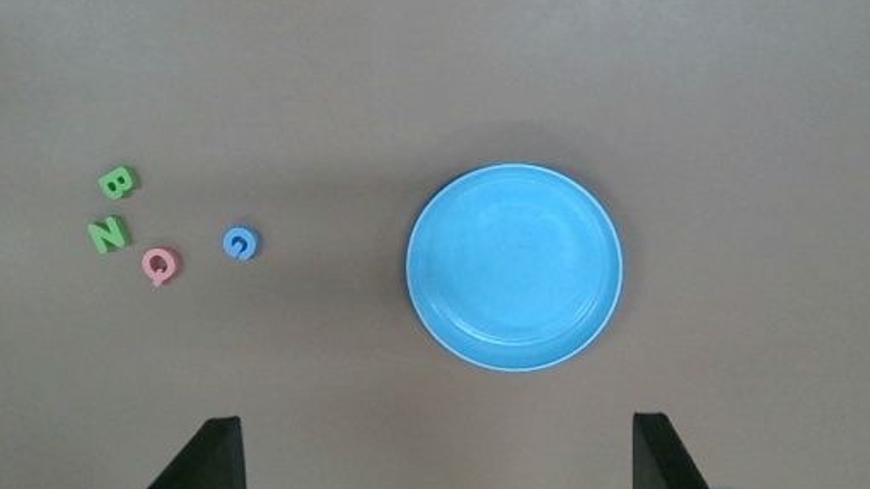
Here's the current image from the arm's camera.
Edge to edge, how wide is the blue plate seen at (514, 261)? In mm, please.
roughly 195mm
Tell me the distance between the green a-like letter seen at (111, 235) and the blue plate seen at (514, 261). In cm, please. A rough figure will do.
About 39cm.
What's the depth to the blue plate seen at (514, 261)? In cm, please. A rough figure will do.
Estimated at 62cm.
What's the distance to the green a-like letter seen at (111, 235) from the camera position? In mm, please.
641mm.
